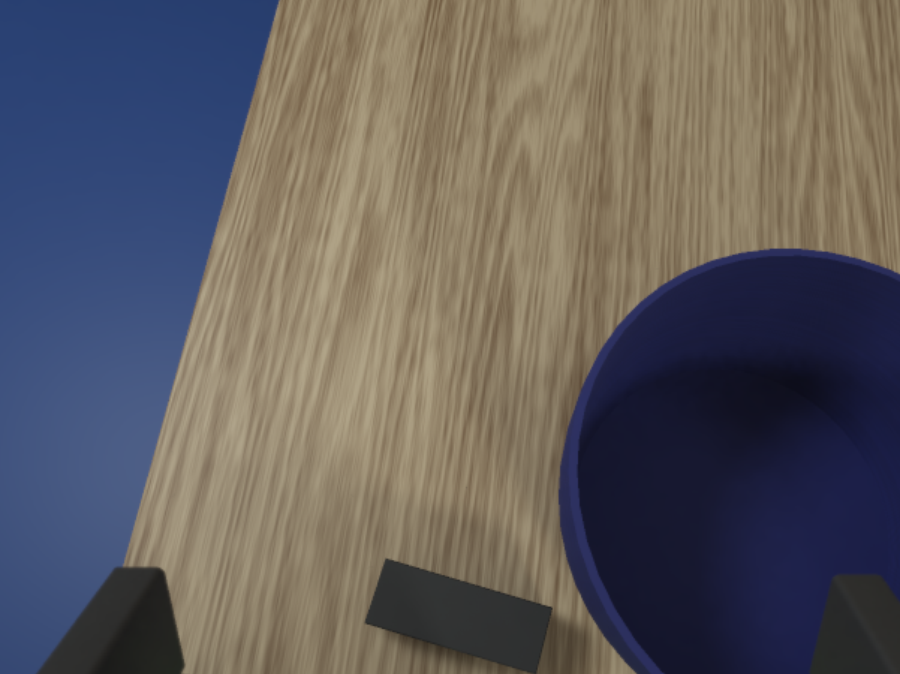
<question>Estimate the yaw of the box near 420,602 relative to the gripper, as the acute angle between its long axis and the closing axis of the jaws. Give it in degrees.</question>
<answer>15°</answer>
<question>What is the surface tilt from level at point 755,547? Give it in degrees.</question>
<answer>0°</answer>
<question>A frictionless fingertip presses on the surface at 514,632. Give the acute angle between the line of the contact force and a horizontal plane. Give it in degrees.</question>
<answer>90°</answer>
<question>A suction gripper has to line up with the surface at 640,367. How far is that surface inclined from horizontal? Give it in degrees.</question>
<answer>79°</answer>
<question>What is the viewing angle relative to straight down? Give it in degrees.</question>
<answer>22°</answer>
